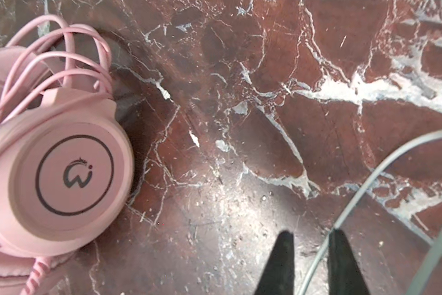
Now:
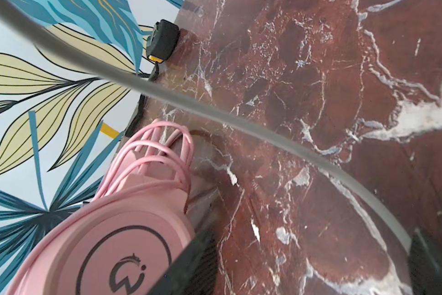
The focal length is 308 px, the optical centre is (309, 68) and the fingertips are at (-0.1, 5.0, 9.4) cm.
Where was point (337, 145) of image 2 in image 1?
[273, 92]
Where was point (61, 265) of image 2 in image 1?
[18, 171]
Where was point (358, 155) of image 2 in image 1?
[289, 103]
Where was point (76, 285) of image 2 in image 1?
[35, 183]
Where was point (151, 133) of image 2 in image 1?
[62, 39]
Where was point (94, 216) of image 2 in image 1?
[42, 128]
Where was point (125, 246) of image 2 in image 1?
[73, 151]
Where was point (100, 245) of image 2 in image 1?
[51, 151]
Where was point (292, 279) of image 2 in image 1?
[230, 174]
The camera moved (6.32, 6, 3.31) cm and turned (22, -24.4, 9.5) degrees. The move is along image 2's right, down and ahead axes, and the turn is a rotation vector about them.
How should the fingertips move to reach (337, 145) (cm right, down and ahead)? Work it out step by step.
Same point in image 1: (273, 92)
Lens distortion: small
With the camera's turn undone = (273, 92) rotated by (-22, 24.4, -9.5) degrees = (429, 222)
Disparity in x = 429 - 337 = 92 px
Pixels from centre = 429 - 309 = 120 px
Depth = (focal length * move right - pixels from centre * move ahead) / disparity = (308 * 6.32 - 120 * 3.31) / 92 = (1946.56 - 397.2) / 92 = 1549.36 / 92 = 16.8 cm
Right of the camera ≈ 1.6 cm
Down from the camera ≈ 3.9 cm
Offset = (right, down, depth) - fingertips = (1.6, 3.9, 16.8) - (-0.1, 5.0, 9.4) = (1.7, -1.1, 7.4) cm
Between the fingers? no
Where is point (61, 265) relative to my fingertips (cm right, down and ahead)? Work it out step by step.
Same point in image 1: (18, 171)
Lens distortion: small
With the camera's turn undone = (18, 171) rotated by (-22, 24.4, -9.5) degrees = (195, 317)
Disparity in x = 195 - 61 = 134 px
Pixels from centre = 195 - 309 = -114 px
Depth = (focal length * move right - pixels from centre * move ahead) / disparity = (308 * 6.32 - (-114) * 3.31) / 134 = (1946.56 - (-377.34)) / 134 = 2323.9 / 134 = 17.3 cm
Right of the camera ≈ -13.9 cm
Down from the camera ≈ 10.3 cm
Offset = (right, down, depth) - fingertips = (-13.9, 10.3, 17.3) - (-0.1, 5.0, 9.4) = (-13.8, 5.3, 7.9) cm
Between the fingers? no
